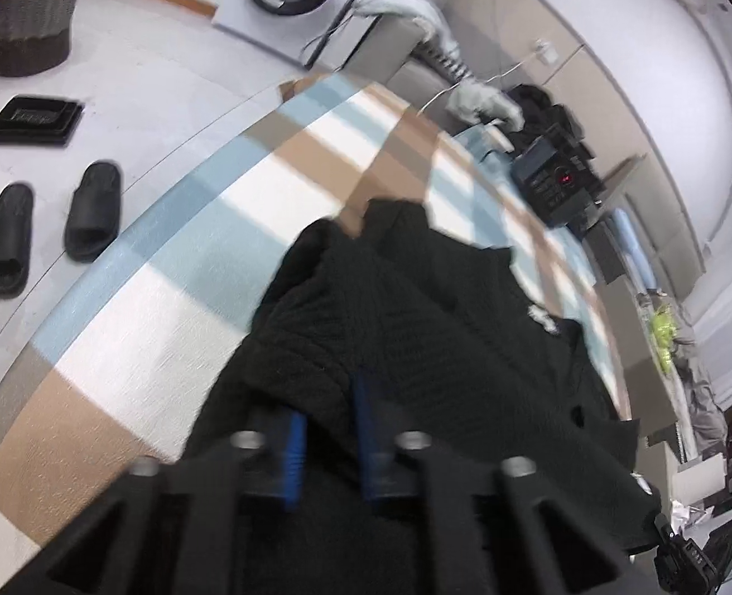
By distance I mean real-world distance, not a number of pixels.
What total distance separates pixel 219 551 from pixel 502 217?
502 mm

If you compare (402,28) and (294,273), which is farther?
(402,28)

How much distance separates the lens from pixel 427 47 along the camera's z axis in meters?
1.348

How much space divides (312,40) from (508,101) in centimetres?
108.1

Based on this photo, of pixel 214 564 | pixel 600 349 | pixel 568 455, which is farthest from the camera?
pixel 600 349

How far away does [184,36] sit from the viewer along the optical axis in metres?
1.228

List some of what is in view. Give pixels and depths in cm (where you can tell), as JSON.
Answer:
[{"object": "basket", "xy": [32, 0]}, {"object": "checked table", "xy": [128, 325], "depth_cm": 13.4}, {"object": "black textured garment", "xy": [429, 359], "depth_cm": 16.8}]

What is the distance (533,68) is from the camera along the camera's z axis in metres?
1.799

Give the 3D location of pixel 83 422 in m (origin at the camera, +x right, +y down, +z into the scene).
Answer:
(-0.116, 0.054, 0.101)

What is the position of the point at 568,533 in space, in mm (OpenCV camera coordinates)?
(43, 48, 49)

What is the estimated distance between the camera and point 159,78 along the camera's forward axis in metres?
0.981

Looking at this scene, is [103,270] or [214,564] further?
[103,270]

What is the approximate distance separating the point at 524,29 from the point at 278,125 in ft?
7.934

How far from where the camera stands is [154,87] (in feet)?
3.102

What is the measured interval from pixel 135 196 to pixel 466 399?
36.05 inches

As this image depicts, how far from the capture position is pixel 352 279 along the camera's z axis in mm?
142

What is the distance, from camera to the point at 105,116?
0.761m

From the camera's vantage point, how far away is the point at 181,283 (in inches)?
6.33
